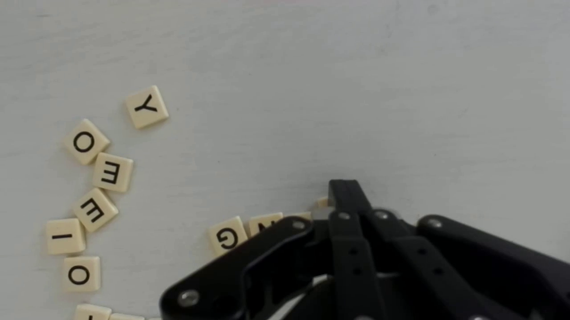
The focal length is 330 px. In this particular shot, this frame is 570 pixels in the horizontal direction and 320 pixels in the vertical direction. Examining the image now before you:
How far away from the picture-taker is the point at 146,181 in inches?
7.09

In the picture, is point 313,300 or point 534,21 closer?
point 313,300

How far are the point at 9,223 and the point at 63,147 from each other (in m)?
0.052

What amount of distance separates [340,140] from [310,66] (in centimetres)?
4.4

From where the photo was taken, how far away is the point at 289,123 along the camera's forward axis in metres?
0.179

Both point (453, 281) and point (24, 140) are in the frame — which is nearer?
point (453, 281)

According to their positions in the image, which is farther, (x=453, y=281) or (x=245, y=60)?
(x=245, y=60)

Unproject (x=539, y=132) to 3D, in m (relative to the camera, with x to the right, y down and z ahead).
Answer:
(0.137, -0.016, 0.178)

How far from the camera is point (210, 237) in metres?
0.180

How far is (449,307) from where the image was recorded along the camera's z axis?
74 millimetres

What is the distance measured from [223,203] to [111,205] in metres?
0.060

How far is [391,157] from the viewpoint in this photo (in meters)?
0.179

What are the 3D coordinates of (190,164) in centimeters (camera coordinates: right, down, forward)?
(-5.3, 0.1, 18.0)

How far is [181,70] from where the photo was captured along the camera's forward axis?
178mm

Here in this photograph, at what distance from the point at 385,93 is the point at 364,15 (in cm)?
4.3

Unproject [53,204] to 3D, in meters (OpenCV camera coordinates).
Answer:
(-0.129, 0.023, 0.181)

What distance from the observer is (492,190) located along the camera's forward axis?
0.179 metres

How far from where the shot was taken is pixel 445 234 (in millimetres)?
114

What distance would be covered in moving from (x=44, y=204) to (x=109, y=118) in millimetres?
60

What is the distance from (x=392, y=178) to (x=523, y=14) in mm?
113

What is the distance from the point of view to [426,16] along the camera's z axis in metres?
0.177
